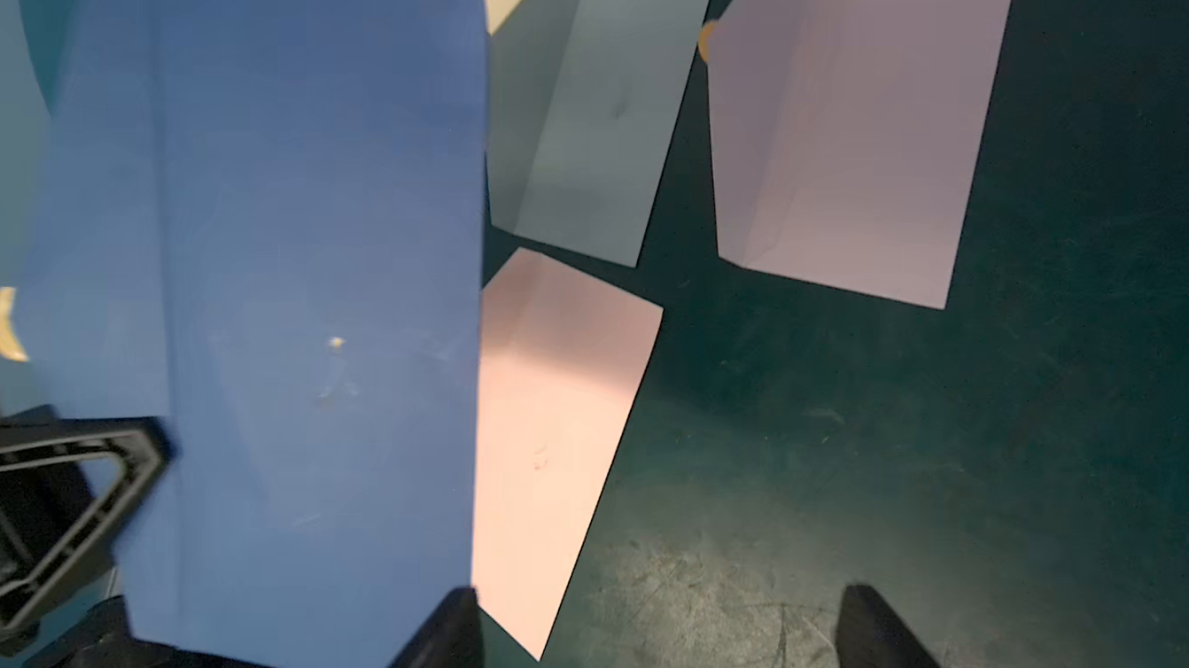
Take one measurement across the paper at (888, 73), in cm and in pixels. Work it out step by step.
True span: about 15.1 cm
Edge pixels: (711, 35), (989, 95)
Apparent span = sqrt((989 - 711)^2 + (95 - 35)^2) = 284 px
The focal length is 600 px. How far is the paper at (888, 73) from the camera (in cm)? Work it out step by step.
Distance = focal length * true span / apparent span = 600 * 15.1 / 284 = 31.9 cm
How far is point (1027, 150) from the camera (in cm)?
29.8
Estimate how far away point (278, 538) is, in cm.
20.2
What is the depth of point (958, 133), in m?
0.314
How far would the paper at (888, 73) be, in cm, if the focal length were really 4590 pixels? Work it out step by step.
Distance = focal length * true span / apparent span = 4590 * 15.1 / 284 = 244.0 cm
